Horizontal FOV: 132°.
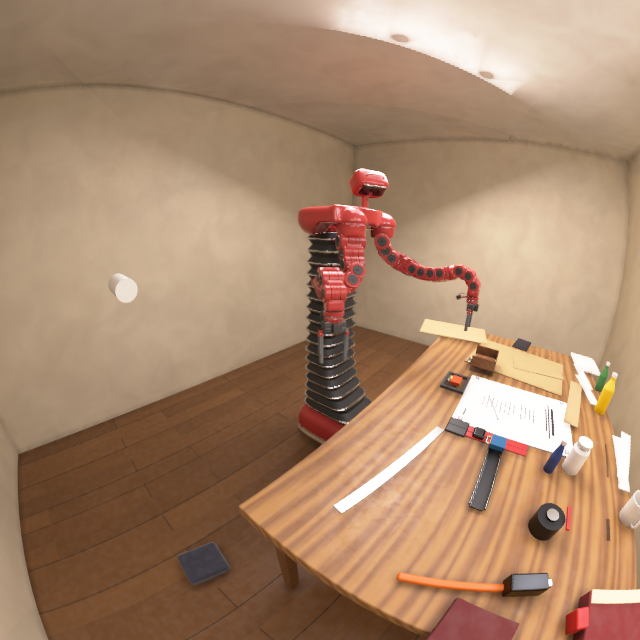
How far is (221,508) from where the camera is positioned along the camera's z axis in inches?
49.12

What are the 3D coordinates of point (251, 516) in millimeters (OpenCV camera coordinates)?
(-179, 512, 581)

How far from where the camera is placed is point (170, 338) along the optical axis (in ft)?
7.099

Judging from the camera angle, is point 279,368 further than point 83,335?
Yes

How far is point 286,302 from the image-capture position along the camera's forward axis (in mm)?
3189

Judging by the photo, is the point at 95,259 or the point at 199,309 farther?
the point at 199,309

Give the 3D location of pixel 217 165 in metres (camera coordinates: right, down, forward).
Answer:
(-0.911, -1.374, 2.084)

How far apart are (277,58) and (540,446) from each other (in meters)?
2.589

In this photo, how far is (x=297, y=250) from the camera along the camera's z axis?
10.262 feet

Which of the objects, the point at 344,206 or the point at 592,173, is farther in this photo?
the point at 592,173

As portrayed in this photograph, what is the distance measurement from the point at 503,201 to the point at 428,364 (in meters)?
2.374

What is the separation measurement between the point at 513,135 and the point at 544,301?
6.122 ft

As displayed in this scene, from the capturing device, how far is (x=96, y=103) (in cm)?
109.0

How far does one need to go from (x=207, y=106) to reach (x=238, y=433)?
9.048 ft

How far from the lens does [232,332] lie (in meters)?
2.686

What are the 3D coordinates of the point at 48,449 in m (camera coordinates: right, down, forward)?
(-2.149, 1.025, 1.255)

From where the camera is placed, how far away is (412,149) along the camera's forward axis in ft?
9.628

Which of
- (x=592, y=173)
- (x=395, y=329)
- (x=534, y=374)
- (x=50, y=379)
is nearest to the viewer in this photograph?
(x=534, y=374)

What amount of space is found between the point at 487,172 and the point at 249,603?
4.062 metres

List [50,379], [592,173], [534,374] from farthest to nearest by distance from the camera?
[592,173]
[50,379]
[534,374]

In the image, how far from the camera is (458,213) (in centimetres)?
282.7

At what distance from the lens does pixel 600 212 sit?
5.533 feet

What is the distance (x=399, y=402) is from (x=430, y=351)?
608 millimetres
